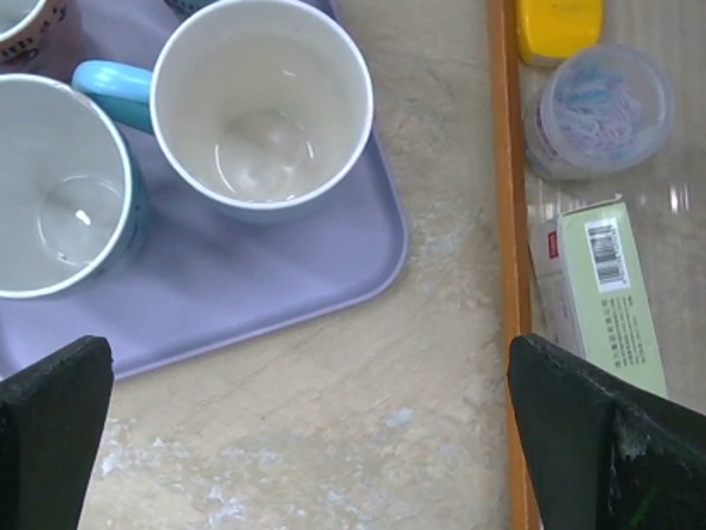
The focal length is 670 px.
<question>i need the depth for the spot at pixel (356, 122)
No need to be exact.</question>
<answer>27 cm</answer>
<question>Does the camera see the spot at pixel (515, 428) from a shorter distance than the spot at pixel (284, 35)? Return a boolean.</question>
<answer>False</answer>
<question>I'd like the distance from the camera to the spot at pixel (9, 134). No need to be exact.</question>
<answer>26 cm</answer>
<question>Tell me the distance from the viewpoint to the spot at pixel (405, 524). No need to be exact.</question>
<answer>35 cm</answer>
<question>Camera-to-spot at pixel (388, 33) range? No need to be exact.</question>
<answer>37 cm</answer>
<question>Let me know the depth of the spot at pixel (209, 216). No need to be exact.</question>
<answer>34 cm</answer>
